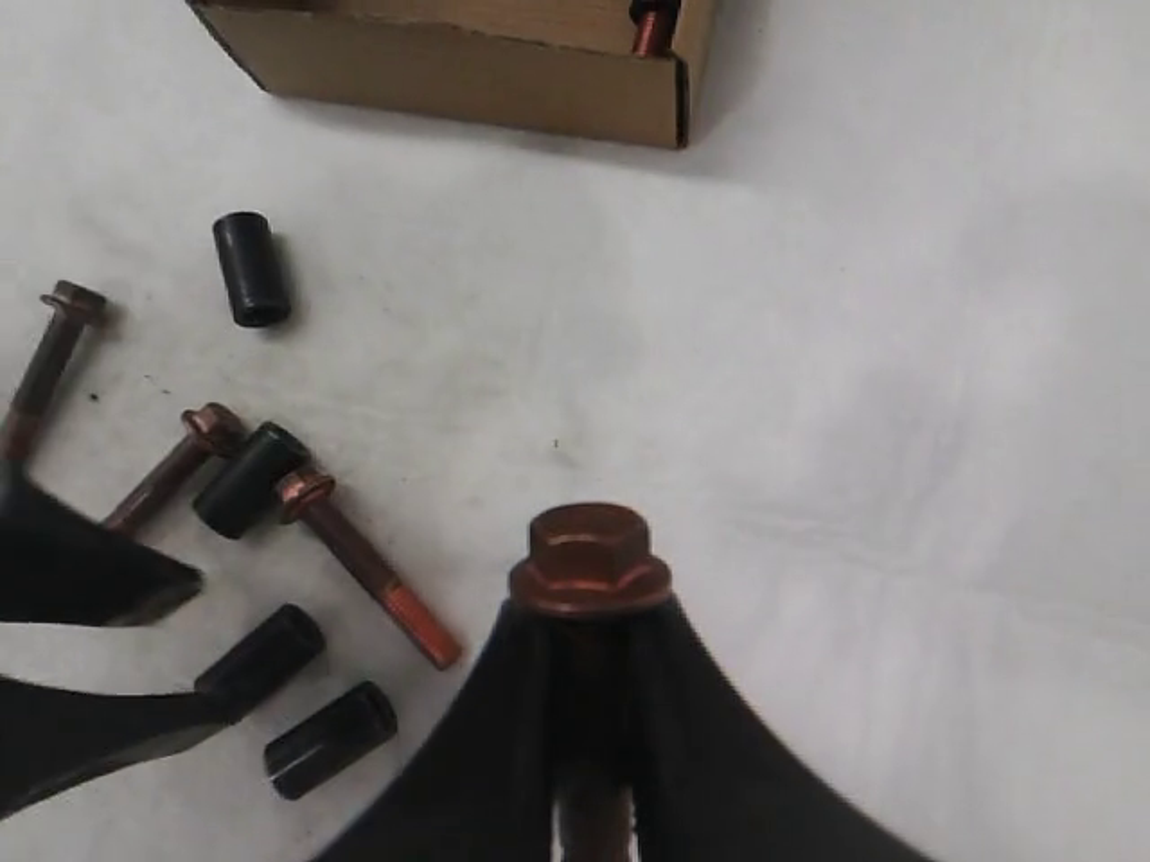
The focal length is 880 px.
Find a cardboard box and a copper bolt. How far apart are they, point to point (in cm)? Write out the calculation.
Cardboard box: pixel (529, 63), depth ≈ 25.5 cm
Copper bolt: pixel (306, 492), depth ≈ 26.5 cm
Difference across the image ≈ 14.2 cm
Depth difference = 26.5 - 25.5 = 1.0 cm
Total distance = √(difference across the image² + depth difference²) = √(14.2² + 1.0²) = 14.2 cm
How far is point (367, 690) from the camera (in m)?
0.255
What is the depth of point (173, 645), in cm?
27.9
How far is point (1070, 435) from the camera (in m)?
0.250
